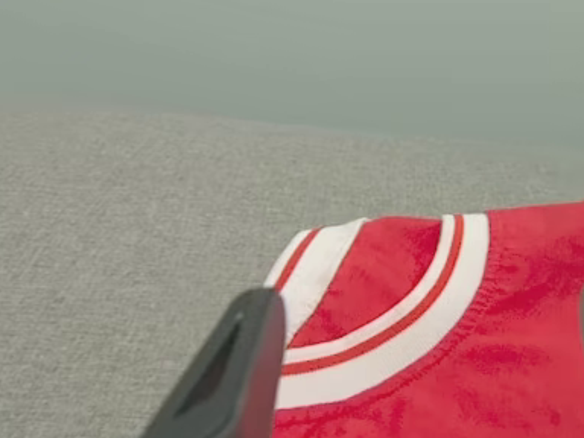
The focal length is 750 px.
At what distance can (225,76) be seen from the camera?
2.361 feet

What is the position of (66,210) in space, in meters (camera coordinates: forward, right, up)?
(0.335, -0.091, 0.003)

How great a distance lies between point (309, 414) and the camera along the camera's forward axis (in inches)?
8.41

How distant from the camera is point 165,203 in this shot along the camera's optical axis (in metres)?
0.340

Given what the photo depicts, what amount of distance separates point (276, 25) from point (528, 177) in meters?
0.372

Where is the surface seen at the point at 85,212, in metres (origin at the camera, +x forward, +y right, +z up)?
(0.333, -0.083, 0.002)

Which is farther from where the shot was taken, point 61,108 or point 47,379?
point 61,108

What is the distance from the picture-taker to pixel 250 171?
14.71 inches

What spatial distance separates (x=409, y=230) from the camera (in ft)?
0.874

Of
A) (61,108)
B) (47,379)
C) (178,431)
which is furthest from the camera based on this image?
(61,108)

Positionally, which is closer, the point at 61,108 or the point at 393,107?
the point at 61,108

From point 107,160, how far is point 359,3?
35.6 centimetres

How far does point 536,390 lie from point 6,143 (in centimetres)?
29.5

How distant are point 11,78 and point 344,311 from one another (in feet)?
1.939

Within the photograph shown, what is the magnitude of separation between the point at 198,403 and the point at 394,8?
620 mm

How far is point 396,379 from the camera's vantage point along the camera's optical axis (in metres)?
0.220

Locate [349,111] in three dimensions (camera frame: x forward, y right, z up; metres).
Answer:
(0.718, 0.055, 0.101)

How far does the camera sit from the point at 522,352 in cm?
22.2

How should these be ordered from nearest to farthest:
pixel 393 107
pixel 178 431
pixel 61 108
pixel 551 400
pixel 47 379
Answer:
1. pixel 178 431
2. pixel 551 400
3. pixel 47 379
4. pixel 61 108
5. pixel 393 107

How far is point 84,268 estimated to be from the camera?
29.5 centimetres

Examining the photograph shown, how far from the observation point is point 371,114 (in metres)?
0.715

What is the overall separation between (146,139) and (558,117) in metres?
0.431
